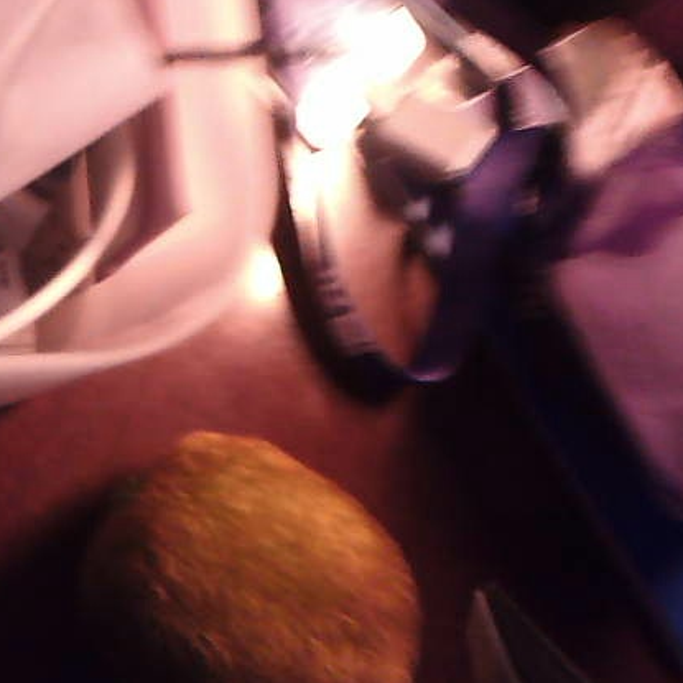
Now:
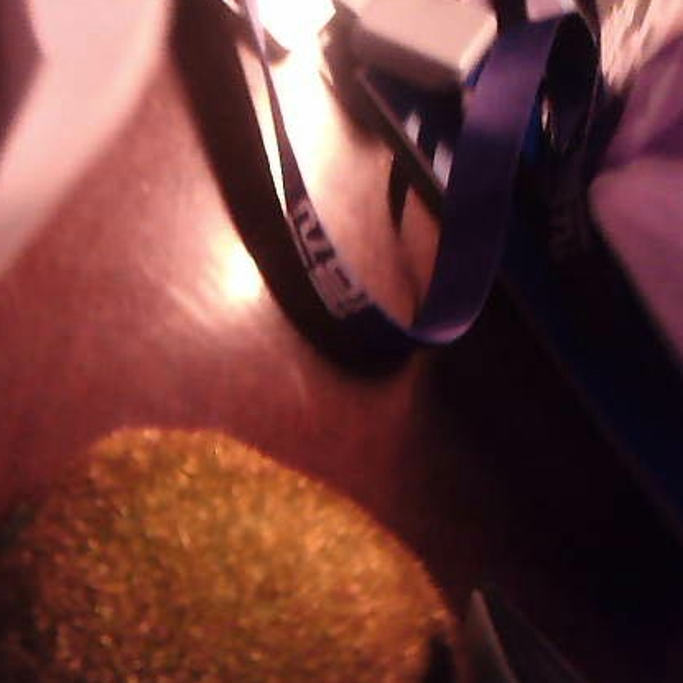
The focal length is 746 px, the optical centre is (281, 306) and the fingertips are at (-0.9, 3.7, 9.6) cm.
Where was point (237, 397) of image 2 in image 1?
[272, 412]
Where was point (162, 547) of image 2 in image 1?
[231, 512]
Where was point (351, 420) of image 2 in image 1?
[355, 436]
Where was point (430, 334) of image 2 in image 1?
[423, 375]
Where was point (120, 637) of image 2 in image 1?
[203, 561]
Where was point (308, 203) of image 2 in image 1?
[337, 268]
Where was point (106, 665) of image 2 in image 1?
[195, 581]
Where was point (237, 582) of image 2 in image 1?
[277, 538]
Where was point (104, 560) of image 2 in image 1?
[193, 515]
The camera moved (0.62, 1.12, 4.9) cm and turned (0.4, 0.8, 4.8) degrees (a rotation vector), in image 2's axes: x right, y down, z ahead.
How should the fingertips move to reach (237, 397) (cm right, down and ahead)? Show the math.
In image 1: (272, 412)
Lens distortion: small
Without the rotation = (272, 412) rotated by (-0.4, -0.8, -4.8) degrees = (271, 418)
Parallax in x = 271 − 237 = 34 px
Pixels from centre = 271 − 281 = -10 px
Depth = (focal length × move right − pixels from centre × move ahead) ÷ parallax = (746 × 0.62 − (-10) × 4.9) ÷ 34 = (462.52 − (-49)) ÷ 34 = 511.52 ÷ 34 = 15.0 cm
Right of the camera = (x − centre x) × depth ÷ focal length = (237 − 281) × 15.0 ÷ 746 = -0.9 cm
Down from the camera = (y − centre y) × depth ÷ focal length = (397 − 306) × 15.0 ÷ 746 = 1.8 cm
From the fingertips = (right, down, depth) − fingertips = (-0.9, 1.8, 15.0) − (-0.9, 3.7, 9.6) = (0.0, -1.9, 5.4) cm
Would closing now pinch that exact spot? no
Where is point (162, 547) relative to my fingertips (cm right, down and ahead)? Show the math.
In image 1: (231, 512)
Lens distortion: small
Without the rotation = (231, 512) rotated by (-0.4, -0.8, -4.8) degrees = (238, 522)
Parallax in x = 238 − 162 = 76 px
Pixels from centre = 238 − 281 = -43 px
Depth = (focal length × move right − pixels from centre × move ahead) ÷ parallax = (746 × 0.62 − (-43) × 4.9) ÷ 76 = (462.52 − (-210.7)) ÷ 76 = 673.22 ÷ 76 = 8.9 cm
Right of the camera = (x − centre x) × depth ÷ focal length = (162 − 281) × 8.9 ÷ 746 = -1.4 cm
Down from the camera = (y − centre y) × depth ÷ focal length = (547 − 306) × 8.9 ÷ 746 = 2.9 cm
From the fingertips = (right, down, depth) − fingertips = (-1.4, 2.9, 8.9) − (-0.9, 3.7, 9.6) = (-0.5, -0.8, -0.7) cm
Would closing now pinch that exact spot? maybe
